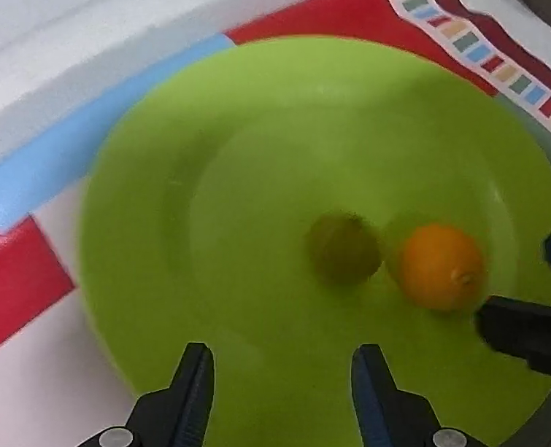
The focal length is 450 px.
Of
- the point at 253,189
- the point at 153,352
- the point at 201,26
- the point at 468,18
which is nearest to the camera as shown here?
the point at 153,352

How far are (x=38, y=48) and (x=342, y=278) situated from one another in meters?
0.172

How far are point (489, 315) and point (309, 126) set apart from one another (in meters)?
0.128

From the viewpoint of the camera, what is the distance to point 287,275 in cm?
17.5

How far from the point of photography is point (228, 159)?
0.665 ft

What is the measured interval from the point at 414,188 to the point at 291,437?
12.3cm

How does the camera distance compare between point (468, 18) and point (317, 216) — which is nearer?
point (317, 216)

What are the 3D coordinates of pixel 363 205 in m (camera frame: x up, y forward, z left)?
(0.008, 0.194, -0.039)

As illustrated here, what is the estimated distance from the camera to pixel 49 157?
193mm

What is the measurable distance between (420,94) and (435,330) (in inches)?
4.90

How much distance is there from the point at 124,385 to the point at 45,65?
0.147 meters

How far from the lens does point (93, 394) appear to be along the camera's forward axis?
0.497 feet

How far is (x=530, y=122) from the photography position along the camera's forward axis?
0.784 feet

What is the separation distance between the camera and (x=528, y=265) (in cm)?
17.2

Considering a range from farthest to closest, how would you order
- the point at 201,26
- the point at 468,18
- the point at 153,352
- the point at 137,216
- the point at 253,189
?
the point at 468,18, the point at 201,26, the point at 253,189, the point at 137,216, the point at 153,352

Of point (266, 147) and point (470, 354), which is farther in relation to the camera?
point (266, 147)

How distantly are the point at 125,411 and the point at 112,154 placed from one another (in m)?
0.107

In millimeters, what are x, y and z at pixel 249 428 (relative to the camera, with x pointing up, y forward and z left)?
(-66, 134, 9)

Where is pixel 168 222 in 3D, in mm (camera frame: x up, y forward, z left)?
(0, 180, 44)

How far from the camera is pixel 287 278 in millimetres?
175

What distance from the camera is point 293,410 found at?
0.141 metres

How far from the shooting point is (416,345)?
0.160 m
